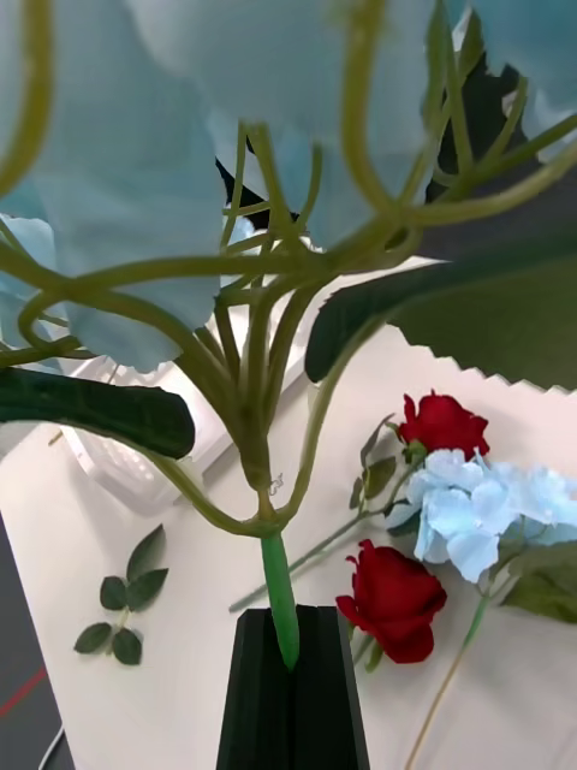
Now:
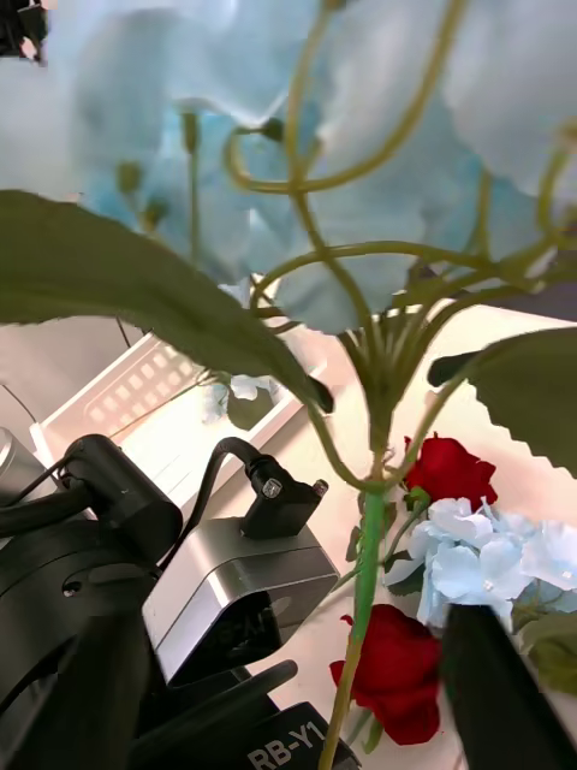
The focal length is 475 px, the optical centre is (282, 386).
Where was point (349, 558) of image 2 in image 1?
[352, 506]
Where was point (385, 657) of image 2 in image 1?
[385, 589]
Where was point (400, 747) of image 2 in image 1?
[399, 666]
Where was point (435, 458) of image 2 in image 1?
[432, 414]
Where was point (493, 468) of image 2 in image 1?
[486, 422]
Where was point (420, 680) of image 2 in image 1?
[416, 609]
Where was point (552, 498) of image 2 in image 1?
[540, 449]
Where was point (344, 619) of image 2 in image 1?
[349, 559]
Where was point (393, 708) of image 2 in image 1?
[393, 632]
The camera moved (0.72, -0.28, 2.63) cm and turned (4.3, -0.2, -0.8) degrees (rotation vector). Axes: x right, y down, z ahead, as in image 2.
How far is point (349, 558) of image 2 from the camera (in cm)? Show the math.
Same point in image 1: (352, 506)
Lens distortion: small
Corrected for the turn = (352, 506) rotated by (-4.3, 0.2, 0.8) degrees = (353, 546)
Shift in y = 546 - 558 = -12 px
Pixels from centre = 546 - 386 = 160 px
Depth = (focal length × move down - pixels from centre × move ahead) / shift = (475 × (-0.28) - 160 × 2.63) / (-12) = (-133 - 420.8) / (-12) = -553.8 / (-12) = 46.1 cm
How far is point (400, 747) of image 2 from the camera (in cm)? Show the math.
Same point in image 1: (399, 666)
Lens distortion: too large to triangulate
Depth by eye ≈ 33.3 cm
